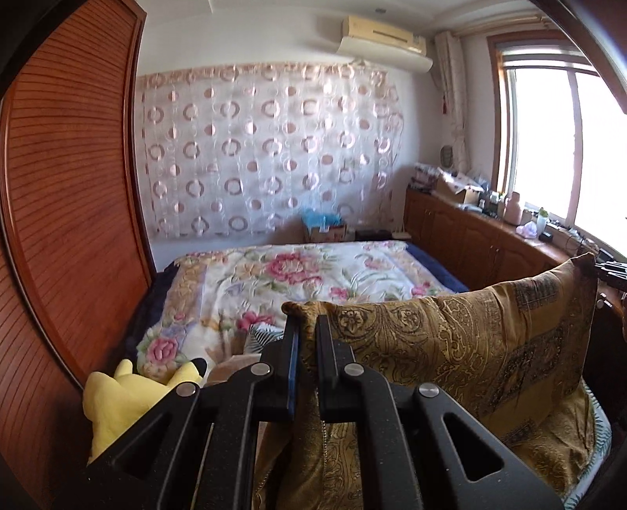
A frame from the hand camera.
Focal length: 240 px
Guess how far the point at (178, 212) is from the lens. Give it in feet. About 5.7 ft.
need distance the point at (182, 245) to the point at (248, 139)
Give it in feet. It comes to 3.4 ft.
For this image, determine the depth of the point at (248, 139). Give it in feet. Depth: 5.3 ft.
